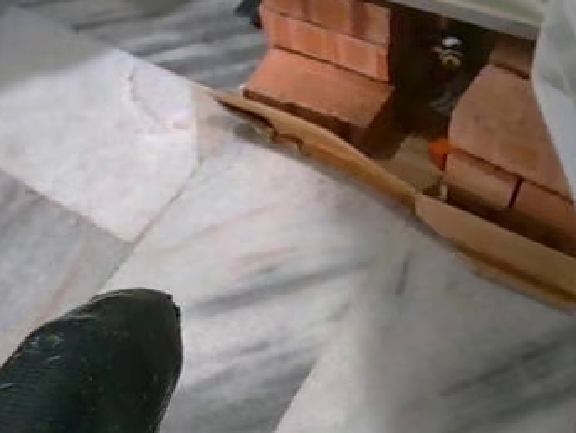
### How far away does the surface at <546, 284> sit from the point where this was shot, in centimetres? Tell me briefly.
81.8 centimetres.

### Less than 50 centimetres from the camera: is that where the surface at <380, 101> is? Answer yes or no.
no

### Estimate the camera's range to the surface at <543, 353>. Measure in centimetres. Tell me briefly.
78.8 centimetres.

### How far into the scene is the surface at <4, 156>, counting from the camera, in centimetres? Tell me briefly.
It's 108.4 centimetres away.

